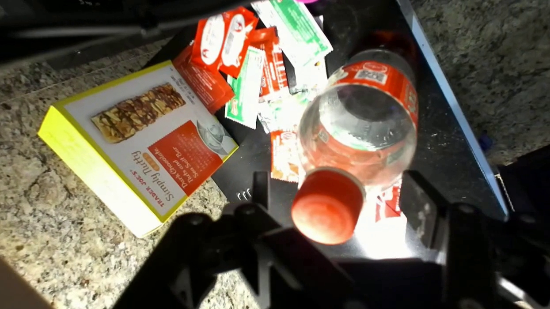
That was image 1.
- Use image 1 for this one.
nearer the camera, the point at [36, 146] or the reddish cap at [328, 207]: The reddish cap at [328, 207]
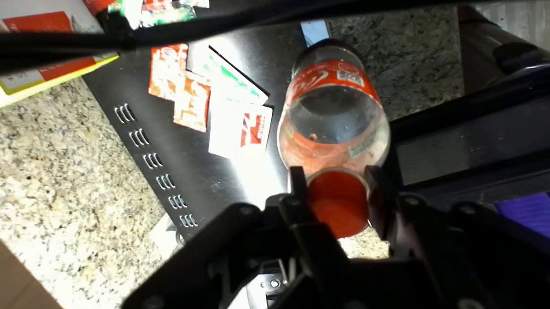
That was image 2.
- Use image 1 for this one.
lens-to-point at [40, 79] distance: 417 mm
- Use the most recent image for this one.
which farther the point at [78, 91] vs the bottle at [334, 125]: The point at [78, 91]
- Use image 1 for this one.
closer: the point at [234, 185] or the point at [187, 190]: The point at [187, 190]
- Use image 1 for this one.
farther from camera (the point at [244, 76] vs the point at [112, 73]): The point at [112, 73]
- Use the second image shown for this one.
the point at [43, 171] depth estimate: 465 mm
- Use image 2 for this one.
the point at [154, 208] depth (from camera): 647 mm
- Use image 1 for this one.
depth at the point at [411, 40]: 292 mm
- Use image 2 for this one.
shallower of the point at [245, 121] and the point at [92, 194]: The point at [245, 121]
